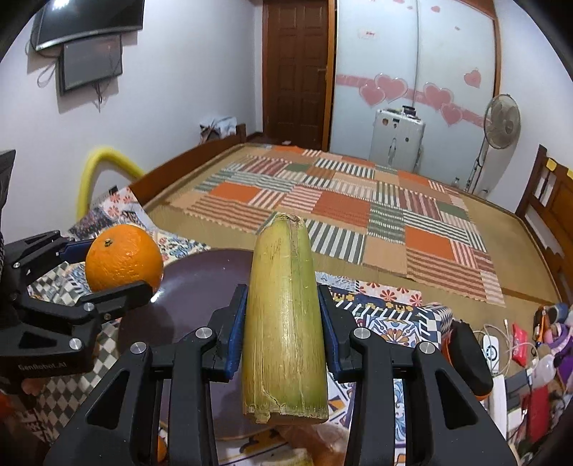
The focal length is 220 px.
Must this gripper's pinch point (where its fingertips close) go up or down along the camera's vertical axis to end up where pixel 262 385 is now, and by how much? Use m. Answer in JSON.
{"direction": "down", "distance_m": 0.018}

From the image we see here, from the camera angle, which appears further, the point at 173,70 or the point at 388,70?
the point at 388,70

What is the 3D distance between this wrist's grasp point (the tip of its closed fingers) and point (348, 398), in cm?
11.2

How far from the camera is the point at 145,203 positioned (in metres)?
0.726

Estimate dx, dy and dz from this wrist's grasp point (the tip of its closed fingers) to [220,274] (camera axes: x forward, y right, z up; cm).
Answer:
(10.7, -6.6, -0.3)

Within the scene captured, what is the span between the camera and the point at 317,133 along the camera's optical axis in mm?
2368

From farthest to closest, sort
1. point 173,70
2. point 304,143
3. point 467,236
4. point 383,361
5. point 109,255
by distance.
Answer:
point 304,143, point 173,70, point 467,236, point 109,255, point 383,361

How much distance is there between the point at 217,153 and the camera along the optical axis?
3.567 ft

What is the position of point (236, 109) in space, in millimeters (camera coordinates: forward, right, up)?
(2098, -474, 1404)

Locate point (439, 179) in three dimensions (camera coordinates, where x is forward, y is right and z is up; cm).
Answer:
(158.4, 145.8, 53.7)

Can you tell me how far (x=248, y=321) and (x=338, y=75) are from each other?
2049 mm

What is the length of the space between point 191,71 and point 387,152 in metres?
1.674

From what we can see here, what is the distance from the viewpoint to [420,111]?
1.346 metres

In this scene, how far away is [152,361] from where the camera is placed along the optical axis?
0.202ft

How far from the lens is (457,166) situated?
1430mm

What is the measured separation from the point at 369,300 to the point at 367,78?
1928 mm

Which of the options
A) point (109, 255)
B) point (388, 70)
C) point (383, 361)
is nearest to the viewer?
point (383, 361)

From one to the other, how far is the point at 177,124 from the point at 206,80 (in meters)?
0.547

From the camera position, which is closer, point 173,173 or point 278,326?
point 278,326

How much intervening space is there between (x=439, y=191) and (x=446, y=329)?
0.913 meters

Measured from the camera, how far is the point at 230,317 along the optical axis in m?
0.089

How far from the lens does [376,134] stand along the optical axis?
1368 mm

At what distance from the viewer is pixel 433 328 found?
183 millimetres

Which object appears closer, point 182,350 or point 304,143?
point 182,350

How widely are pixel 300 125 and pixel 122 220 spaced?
2.390 metres

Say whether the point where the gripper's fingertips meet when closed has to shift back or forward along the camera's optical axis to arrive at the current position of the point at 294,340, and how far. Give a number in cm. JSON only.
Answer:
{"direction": "back", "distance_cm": 4.7}

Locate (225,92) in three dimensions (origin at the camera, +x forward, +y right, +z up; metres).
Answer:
(1.835, -0.544, 1.458)
